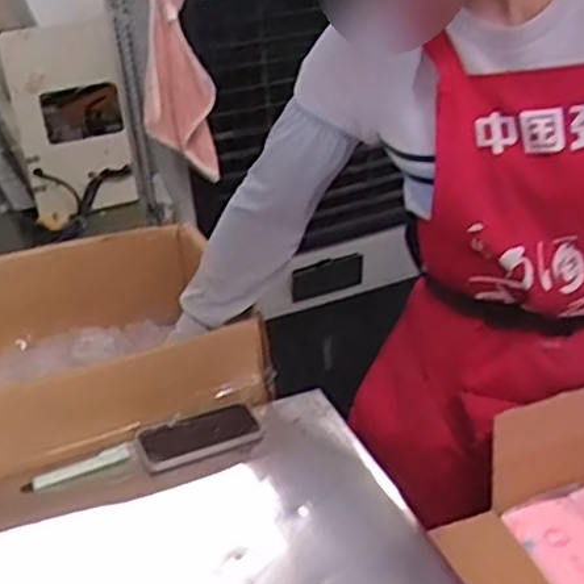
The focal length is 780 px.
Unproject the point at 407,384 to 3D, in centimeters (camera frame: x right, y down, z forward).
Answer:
(14.3, 11.5, 97.9)

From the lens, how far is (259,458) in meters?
0.964

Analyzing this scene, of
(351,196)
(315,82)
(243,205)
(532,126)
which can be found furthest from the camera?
(351,196)

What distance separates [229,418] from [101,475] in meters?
0.176

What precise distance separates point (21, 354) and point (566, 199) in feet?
3.014

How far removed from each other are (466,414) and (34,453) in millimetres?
517

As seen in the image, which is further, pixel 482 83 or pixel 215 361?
pixel 215 361

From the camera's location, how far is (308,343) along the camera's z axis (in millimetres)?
2217

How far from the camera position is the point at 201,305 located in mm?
1045

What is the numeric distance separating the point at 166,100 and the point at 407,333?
2.766 feet

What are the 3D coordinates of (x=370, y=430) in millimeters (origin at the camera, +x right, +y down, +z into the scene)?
(104, 184, 1043)

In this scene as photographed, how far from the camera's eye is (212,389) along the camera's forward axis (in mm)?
1034

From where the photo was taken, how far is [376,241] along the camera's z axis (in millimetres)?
1973

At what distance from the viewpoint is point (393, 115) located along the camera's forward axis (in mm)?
782

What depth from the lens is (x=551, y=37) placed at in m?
0.738

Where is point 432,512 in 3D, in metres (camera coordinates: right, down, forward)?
(0.175, 0.275, 0.986)

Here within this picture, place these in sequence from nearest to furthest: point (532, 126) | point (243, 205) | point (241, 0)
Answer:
point (532, 126) → point (243, 205) → point (241, 0)

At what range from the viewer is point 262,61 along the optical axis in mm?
1648

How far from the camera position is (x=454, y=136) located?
76.4 centimetres

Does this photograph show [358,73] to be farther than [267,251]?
No

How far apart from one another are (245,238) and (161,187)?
0.837 meters

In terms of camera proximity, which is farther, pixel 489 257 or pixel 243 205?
pixel 243 205

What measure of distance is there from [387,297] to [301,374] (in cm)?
36.9
